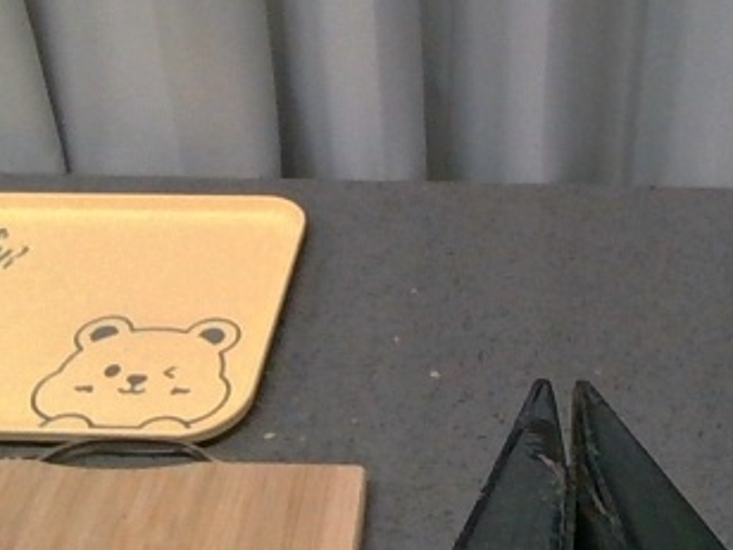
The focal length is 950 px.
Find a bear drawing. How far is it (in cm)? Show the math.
Location: (132, 377)
Opposite edges: (54, 371), (225, 375)
Size in the image = sqrt((225 - 54)^2 + (375 - 371)^2) = 171 px
Physical size: about 9.7 cm
Distance from the camera = focal length * physical size / size in the image = 950 * 9.7 / 171 = 53.9 cm
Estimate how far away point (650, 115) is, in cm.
70.9
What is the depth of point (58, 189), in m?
0.700
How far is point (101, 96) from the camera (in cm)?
69.3
